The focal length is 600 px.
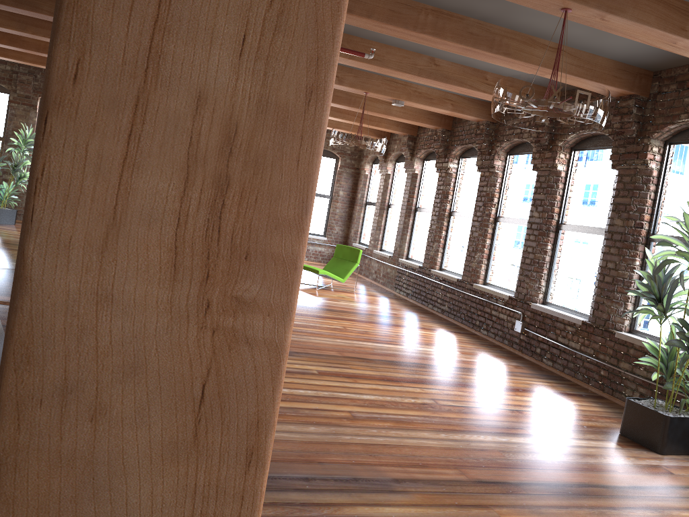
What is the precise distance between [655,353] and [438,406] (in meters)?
1.96

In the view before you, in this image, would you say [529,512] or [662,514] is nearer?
[529,512]

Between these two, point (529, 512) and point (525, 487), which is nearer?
point (529, 512)

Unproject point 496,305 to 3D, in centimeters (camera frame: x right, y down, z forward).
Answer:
(212, 104, 828)

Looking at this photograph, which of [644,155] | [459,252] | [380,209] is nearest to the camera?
[644,155]

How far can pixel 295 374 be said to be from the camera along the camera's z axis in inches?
199

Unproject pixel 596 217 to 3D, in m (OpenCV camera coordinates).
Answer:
(2.94, -0.15, 6.96)

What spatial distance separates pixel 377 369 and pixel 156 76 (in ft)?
17.5

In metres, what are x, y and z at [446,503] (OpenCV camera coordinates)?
(0.54, 1.45, 3.17)

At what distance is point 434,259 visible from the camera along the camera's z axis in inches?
409

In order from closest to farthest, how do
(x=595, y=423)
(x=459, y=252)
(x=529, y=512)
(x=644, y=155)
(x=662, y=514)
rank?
(x=529, y=512)
(x=662, y=514)
(x=595, y=423)
(x=644, y=155)
(x=459, y=252)

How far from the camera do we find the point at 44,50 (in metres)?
9.70

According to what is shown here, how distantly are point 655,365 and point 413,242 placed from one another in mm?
6740

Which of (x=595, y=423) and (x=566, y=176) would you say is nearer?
(x=595, y=423)

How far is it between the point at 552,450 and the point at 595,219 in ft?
11.4

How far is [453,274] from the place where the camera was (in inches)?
389

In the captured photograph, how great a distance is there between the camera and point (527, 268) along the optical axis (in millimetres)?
7736

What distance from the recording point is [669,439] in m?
4.58

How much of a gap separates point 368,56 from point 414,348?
10.8 ft

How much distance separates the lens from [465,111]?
8789mm

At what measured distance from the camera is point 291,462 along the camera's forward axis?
11.0ft

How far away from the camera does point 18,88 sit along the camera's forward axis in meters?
12.5

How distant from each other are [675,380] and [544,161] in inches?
137
